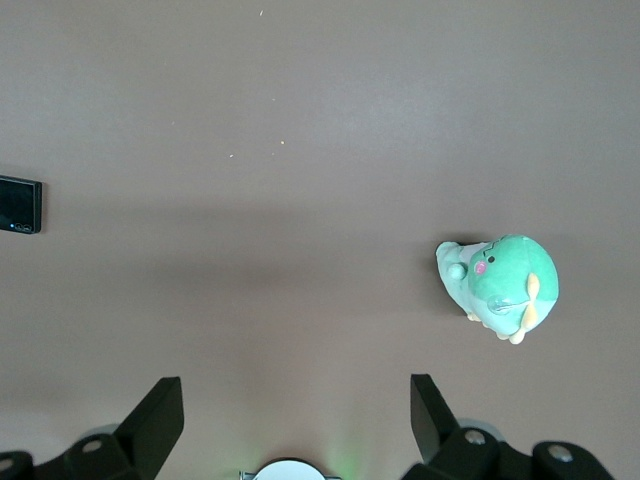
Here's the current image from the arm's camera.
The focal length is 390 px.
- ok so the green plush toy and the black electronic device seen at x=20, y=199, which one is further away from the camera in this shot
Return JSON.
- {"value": "black electronic device"}
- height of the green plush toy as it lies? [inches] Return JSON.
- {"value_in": 7.3}
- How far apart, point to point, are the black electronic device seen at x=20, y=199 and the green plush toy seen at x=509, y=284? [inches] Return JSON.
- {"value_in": 27.8}
